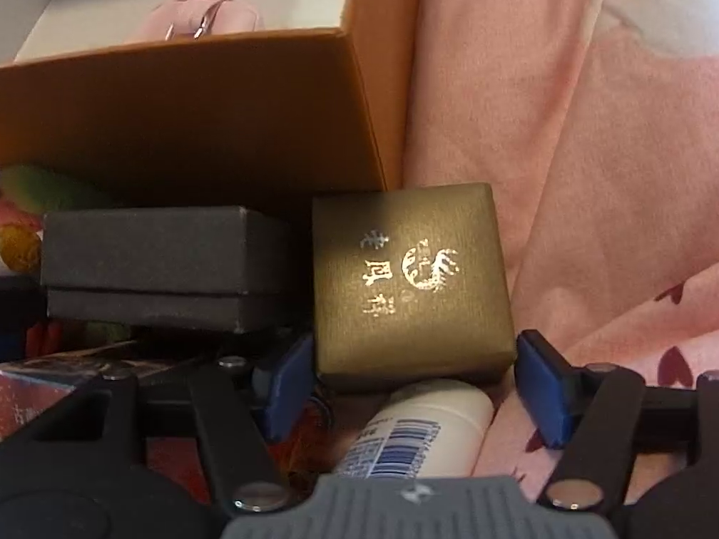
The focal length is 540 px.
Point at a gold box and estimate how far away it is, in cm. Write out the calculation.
Location: (410, 283)
Edge pixels: (314, 295), (505, 280)
Span in the image = √((505 − 314)² + (295 − 280)²) = 192 px
True span ≈ 5.6 cm
Depth = focal length × true span / span in the image = 540 × 5.6 / 192 = 15.8 cm
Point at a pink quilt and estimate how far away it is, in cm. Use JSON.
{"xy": [707, 45], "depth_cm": 14.7}
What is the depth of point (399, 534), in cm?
4.7
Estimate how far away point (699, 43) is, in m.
0.150
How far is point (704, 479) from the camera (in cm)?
5.4
